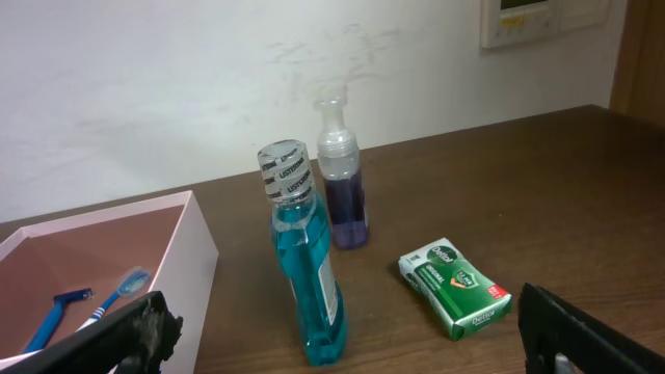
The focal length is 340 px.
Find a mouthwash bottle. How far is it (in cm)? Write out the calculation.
Location: (298, 222)
Edges: (278, 257), (328, 248)
Apparent span = √((328 − 278)² + (257 − 248)²) = 51 px
True span ≈ 3.4 cm
Depth = focal length × true span ÷ apparent span = 340 × 3.4 ÷ 51 = 22.7 cm
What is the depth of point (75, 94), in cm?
54.6
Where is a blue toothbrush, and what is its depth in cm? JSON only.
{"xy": [137, 276], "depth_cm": 39.7}
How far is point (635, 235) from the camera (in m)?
0.34
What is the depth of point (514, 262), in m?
0.33
